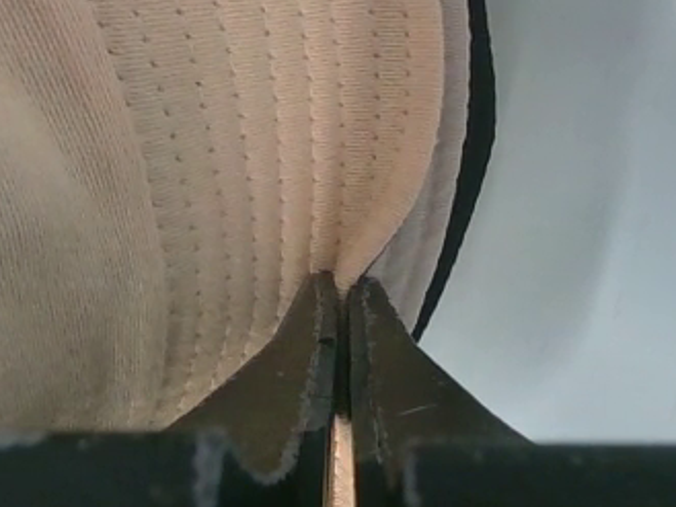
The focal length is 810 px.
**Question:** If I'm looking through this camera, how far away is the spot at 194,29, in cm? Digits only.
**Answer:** 12.7

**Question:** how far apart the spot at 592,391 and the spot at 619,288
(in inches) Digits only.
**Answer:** 1.3

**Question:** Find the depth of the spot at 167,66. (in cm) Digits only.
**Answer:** 12.7

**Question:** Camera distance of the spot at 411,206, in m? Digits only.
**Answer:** 0.143

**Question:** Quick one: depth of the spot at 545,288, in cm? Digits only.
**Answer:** 21.3

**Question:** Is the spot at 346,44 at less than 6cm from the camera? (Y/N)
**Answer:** N

